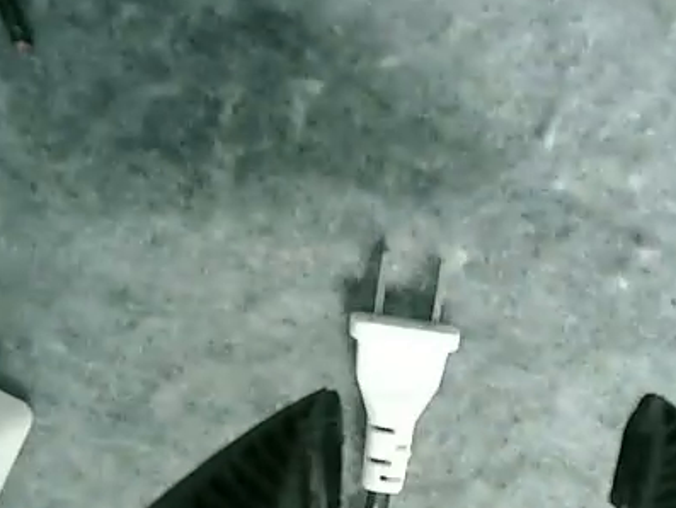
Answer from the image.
Q: What is the true 3D distance from the white two-prong plug at pixel 401,357 to point 171,266?
A: 0.05 meters
Q: Point 283,299 from point 572,392, distance?
A: 0.07 meters
Q: Along the viewing direction, how far away is the white two-prong plug at pixel 401,357?
A: 0.16 meters
Q: What's the range from the camera to point 572,392?
A: 0.17 meters
Q: Let me know the depth of point 290,277.
A: 0.17 meters
Q: Now find how far point 5,254 is from point 7,48.
A: 0.04 meters
Q: If I'm looking through this camera, how far away is point 194,387?
A: 0.17 meters
